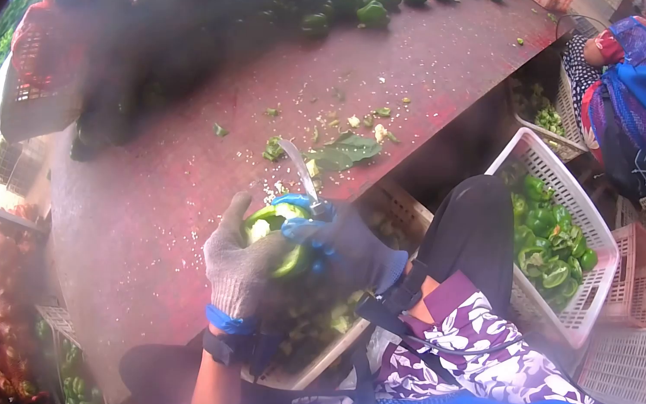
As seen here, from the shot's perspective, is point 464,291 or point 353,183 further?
point 353,183

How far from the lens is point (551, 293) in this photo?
0.521 meters

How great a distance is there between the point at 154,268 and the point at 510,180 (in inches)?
36.03

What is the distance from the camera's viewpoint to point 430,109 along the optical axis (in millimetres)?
472

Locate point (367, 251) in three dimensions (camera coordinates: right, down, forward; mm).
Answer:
(48, 53, 282)

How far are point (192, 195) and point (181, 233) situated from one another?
3.01 inches

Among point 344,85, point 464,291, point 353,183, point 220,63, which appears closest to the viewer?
point 464,291

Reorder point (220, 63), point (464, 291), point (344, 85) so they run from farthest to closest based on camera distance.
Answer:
1. point (220, 63)
2. point (344, 85)
3. point (464, 291)

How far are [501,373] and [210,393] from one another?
1.098ft

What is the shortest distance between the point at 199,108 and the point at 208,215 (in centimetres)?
28.0

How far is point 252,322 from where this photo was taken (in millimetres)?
277

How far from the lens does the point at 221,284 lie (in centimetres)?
26.6

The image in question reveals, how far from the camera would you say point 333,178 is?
0.446 metres

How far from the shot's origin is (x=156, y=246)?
0.453m

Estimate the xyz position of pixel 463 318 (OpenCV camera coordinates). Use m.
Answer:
(0.156, 0.129, 0.247)

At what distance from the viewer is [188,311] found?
1.318ft

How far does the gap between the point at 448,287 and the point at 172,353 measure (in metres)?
0.484

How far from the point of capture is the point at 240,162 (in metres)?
0.487

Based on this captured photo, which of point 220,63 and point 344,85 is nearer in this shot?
point 344,85

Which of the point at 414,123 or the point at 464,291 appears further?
the point at 414,123

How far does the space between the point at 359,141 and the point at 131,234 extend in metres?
0.518

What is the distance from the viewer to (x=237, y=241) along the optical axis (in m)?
0.294

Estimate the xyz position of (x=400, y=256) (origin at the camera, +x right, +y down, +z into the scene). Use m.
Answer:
(0.087, 0.061, 0.286)
